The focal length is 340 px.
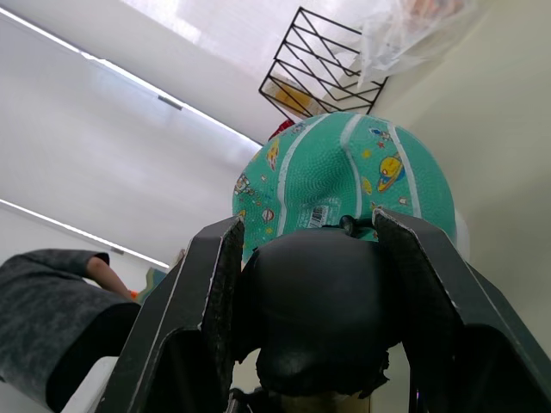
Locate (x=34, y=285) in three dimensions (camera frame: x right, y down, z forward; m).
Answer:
(-0.756, 0.257, 1.026)

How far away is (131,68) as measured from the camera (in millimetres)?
1113

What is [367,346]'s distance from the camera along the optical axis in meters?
0.067

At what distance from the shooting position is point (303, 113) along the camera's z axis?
0.649 metres

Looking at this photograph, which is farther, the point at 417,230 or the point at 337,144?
the point at 337,144

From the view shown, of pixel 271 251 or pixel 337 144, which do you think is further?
pixel 337 144

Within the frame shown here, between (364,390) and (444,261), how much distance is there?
3.1 cm

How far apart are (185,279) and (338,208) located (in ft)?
0.590

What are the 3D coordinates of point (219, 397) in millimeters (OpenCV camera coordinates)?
(-11, 38, 65)

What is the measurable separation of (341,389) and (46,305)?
1179 mm

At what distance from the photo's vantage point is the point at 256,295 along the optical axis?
0.076m

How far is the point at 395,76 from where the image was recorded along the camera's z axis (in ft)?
1.535

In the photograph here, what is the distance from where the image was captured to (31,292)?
100.5 cm

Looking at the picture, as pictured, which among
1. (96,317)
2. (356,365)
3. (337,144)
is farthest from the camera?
(96,317)

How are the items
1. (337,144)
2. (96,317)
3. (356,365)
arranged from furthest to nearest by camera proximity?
(96,317) → (337,144) → (356,365)

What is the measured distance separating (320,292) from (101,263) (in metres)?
1.292

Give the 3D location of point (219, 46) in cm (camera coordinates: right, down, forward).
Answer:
(-16.0, -43.7, 93.7)

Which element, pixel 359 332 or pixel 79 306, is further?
pixel 79 306

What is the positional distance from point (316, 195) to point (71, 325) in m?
1.001

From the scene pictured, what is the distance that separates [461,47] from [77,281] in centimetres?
119.6

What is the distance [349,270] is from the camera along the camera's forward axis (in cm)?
7.6

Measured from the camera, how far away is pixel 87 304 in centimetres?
99.1

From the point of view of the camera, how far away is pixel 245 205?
0.868 ft
